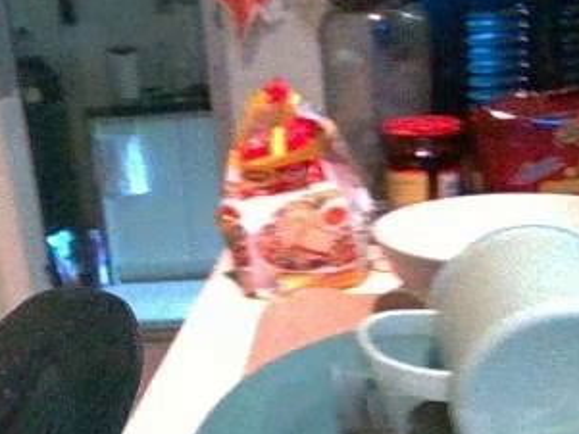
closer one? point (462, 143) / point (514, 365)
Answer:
point (514, 365)
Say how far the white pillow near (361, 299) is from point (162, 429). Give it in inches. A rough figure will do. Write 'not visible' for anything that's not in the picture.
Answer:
not visible
